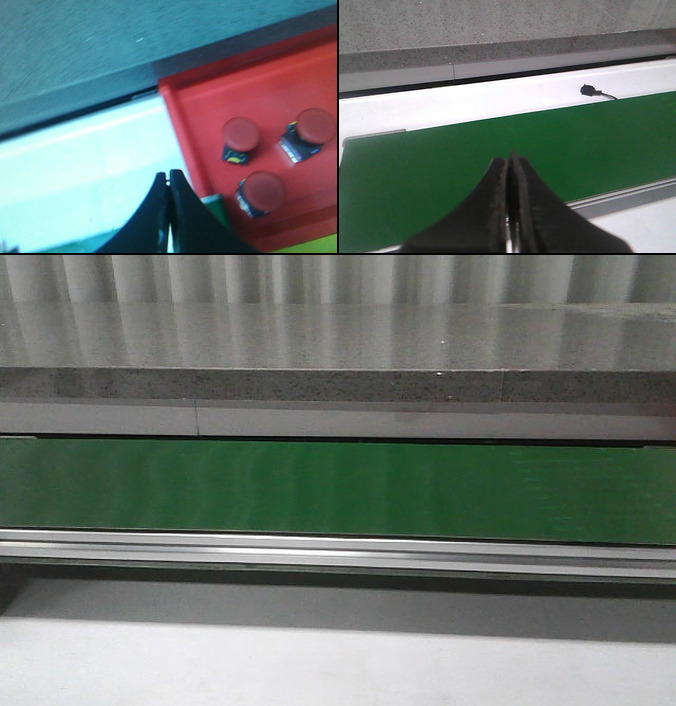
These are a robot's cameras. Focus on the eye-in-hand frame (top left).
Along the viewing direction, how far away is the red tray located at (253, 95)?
36 centimeters
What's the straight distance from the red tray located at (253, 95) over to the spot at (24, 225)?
35 centimeters
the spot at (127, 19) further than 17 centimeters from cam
yes
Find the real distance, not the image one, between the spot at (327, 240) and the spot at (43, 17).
43 centimeters
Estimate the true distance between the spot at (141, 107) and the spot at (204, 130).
10 centimeters
